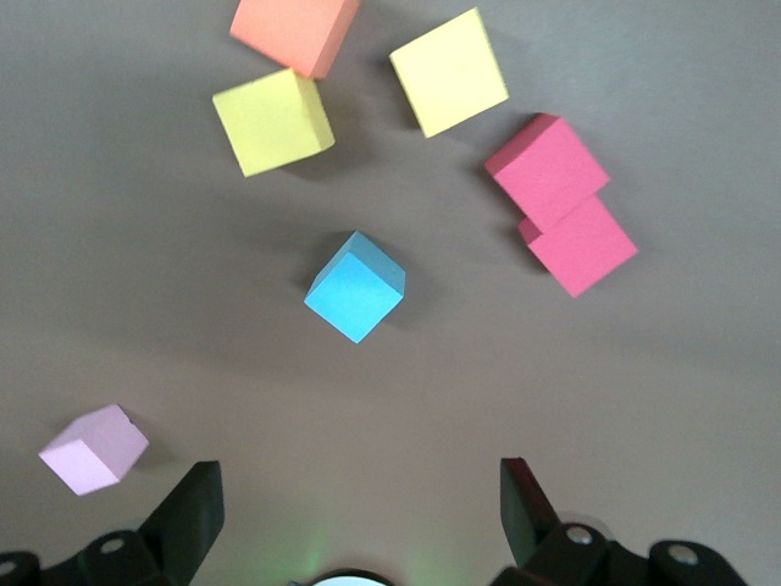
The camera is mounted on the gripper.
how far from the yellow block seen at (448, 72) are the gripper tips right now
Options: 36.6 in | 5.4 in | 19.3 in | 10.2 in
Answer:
10.2 in
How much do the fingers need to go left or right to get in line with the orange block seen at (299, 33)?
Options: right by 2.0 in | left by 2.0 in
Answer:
left by 2.0 in
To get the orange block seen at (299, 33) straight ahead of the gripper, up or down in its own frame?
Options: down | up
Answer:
up
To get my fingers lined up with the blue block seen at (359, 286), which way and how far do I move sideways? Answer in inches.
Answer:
Left by 0.6 in.
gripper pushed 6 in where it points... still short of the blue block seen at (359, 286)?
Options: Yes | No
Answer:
Yes
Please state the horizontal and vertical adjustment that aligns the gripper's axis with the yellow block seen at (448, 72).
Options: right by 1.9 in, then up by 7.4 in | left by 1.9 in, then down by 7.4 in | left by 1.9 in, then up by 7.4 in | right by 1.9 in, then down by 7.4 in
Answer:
right by 1.9 in, then up by 7.4 in
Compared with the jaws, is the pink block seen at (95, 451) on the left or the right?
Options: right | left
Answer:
left
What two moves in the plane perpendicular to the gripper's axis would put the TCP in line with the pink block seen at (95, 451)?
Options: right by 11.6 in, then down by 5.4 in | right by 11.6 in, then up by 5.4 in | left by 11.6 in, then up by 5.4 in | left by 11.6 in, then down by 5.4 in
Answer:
left by 11.6 in, then down by 5.4 in
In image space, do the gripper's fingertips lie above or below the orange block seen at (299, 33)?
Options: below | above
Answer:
below
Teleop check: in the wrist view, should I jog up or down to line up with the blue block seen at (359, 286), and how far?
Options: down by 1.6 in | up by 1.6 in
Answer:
up by 1.6 in
